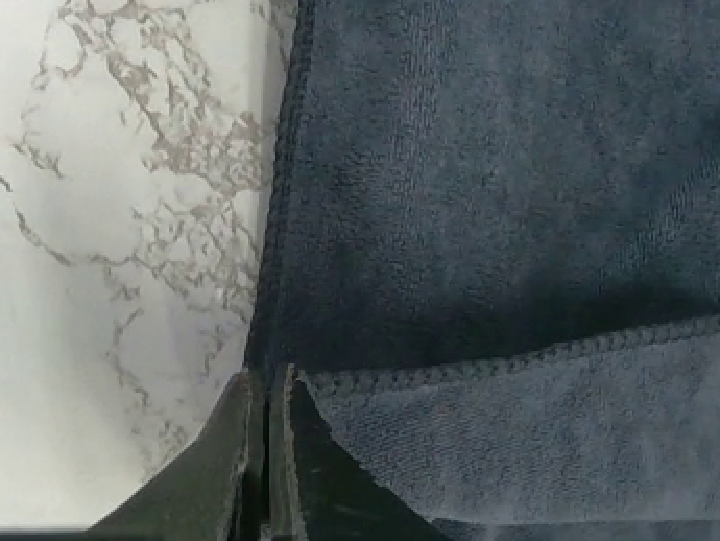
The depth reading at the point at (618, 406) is 8.6 inches.
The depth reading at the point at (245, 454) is 4.0 inches.
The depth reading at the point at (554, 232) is 9.1 inches.
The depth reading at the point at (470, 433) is 7.8 inches.
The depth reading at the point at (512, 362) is 7.9 inches.
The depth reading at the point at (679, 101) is 9.4 inches.
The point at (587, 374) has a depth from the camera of 8.3 inches.
